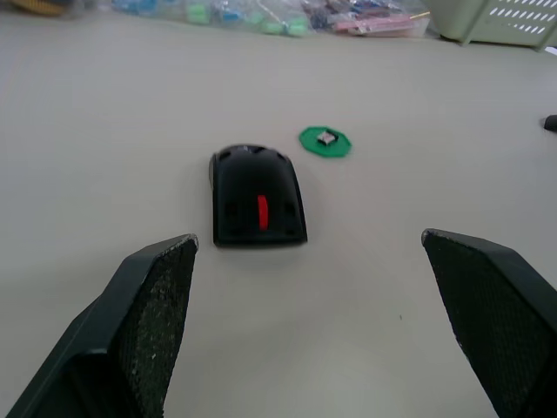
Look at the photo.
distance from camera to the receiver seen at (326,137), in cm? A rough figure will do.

30

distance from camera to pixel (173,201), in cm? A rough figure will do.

22

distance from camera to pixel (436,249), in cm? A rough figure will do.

10

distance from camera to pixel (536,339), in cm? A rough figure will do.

6

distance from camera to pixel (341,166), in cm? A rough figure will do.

28

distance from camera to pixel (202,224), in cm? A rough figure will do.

21

